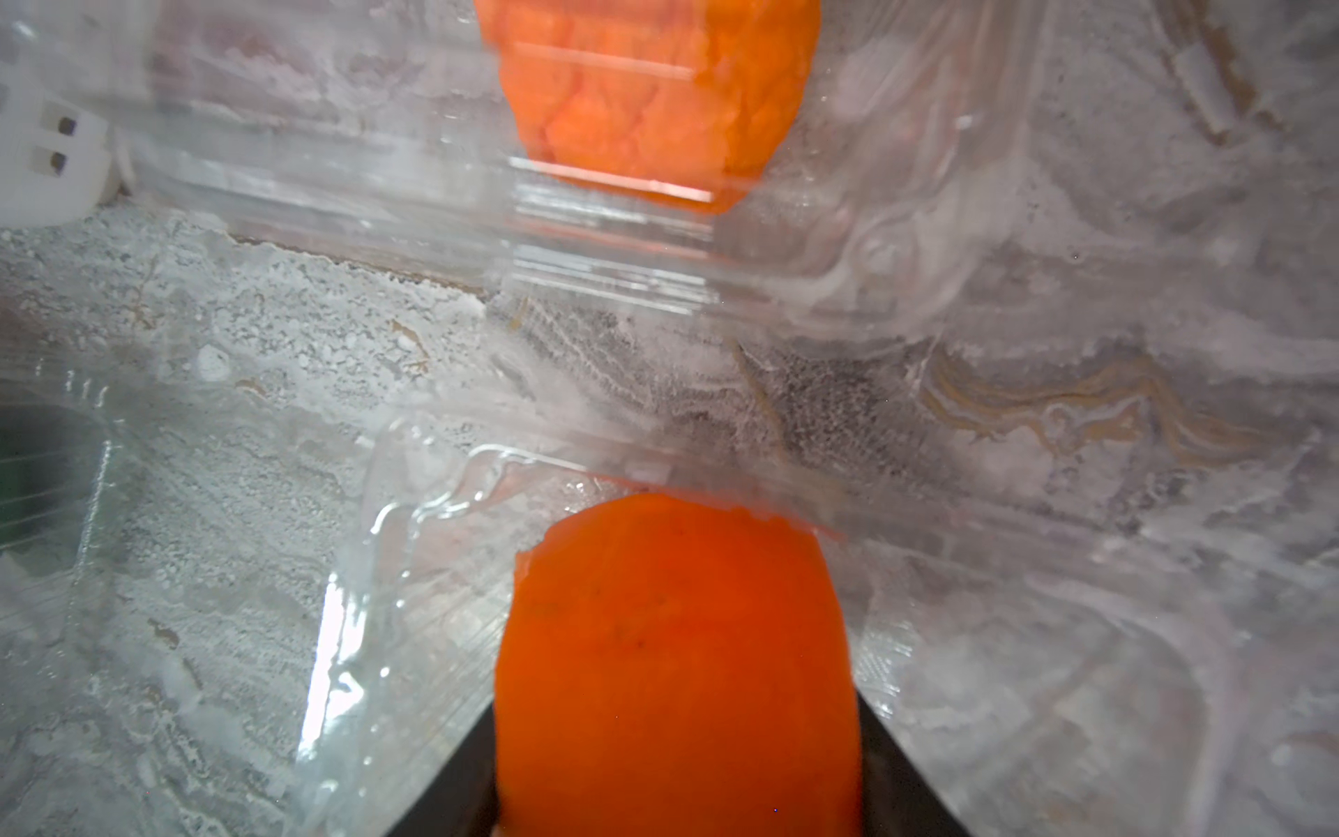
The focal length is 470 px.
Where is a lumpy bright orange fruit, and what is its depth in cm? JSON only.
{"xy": [653, 91], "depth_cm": 7.6}
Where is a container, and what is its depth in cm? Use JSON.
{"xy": [314, 120], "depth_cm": 12.9}
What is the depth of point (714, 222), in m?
0.120
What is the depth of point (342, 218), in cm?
13.1
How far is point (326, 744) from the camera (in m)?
0.144
